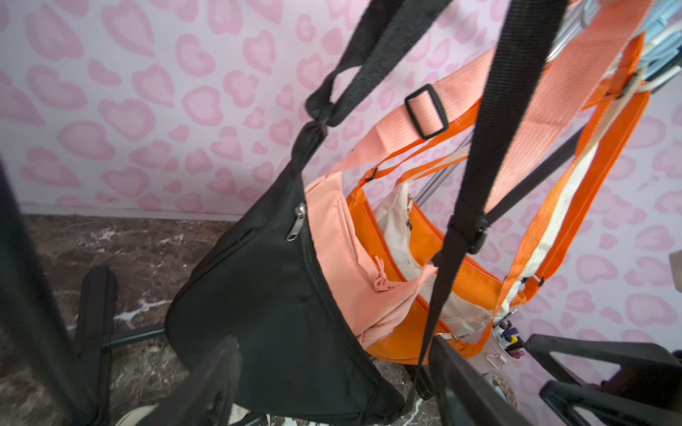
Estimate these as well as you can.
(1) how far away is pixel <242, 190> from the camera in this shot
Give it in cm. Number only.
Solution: 60.2
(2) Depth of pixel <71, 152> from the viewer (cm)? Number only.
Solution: 40.7
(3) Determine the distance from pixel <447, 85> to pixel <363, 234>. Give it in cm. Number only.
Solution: 24.6
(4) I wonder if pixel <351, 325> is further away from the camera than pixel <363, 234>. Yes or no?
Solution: no
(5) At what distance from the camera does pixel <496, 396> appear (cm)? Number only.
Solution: 6.6
